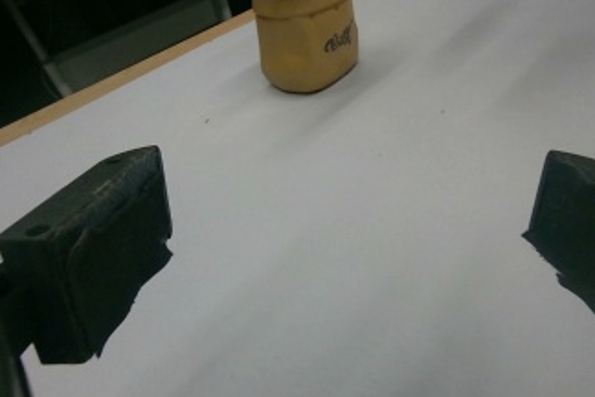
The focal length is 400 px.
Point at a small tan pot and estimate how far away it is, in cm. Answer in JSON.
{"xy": [305, 24], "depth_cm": 28.3}
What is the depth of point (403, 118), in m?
0.271
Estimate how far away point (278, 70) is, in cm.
31.0
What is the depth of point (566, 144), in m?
0.225
